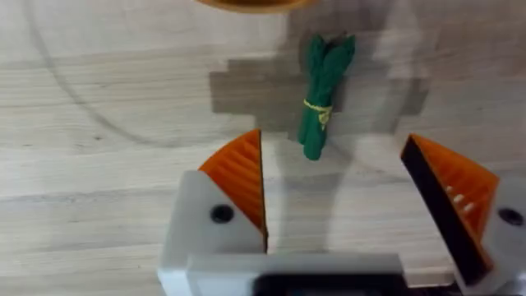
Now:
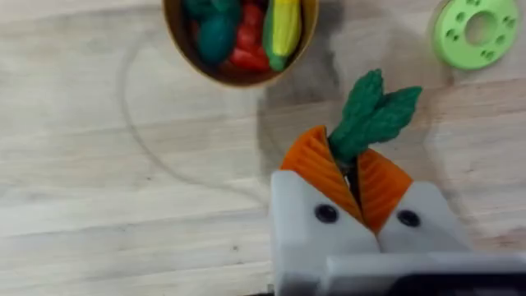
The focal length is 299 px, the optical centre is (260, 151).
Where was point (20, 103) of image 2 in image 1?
out of view
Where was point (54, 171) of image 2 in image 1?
out of view
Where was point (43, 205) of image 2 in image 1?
out of view
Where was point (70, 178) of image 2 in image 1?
out of view
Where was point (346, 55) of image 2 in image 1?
out of view
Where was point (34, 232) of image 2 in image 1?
out of view
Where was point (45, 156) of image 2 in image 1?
out of view
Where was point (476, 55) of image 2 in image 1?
out of view
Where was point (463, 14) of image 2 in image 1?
out of view
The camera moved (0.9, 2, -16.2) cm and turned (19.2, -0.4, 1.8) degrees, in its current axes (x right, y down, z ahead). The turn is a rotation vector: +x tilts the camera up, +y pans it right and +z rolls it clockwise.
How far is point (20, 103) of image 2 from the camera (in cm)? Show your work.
Match in image 1: out of view, so can't triangulate
Depth by eye ≈ 39.4 cm
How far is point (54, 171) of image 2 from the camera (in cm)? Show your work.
Match in image 1: out of view, so can't triangulate
Depth by eye ≈ 40.7 cm
